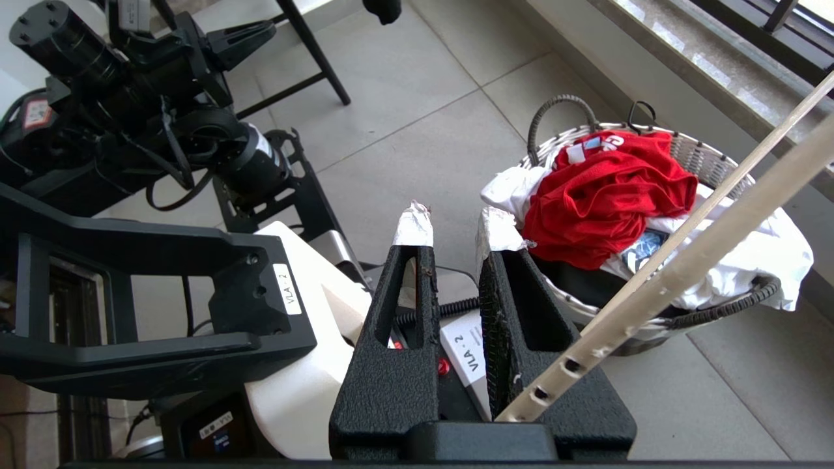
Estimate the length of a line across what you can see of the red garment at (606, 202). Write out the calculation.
Real size ~ 15.7 cm
Edge pixels: (572, 147), (631, 243)
Size in pixels = sqrt((631 - 572)**2 + (243 - 147)**2) = 113 px
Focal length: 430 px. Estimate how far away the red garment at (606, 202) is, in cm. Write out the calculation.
Depth = focal length * real size / size in pixels = 430 * 15.7 / 113 = 59.7 cm
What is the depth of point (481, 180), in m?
1.120
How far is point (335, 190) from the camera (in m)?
1.221
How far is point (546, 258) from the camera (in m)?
0.656
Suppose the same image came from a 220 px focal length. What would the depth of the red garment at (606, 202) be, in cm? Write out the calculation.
Depth = focal length * real size / size in pixels = 220 * 15.7 / 113 = 30.6 cm
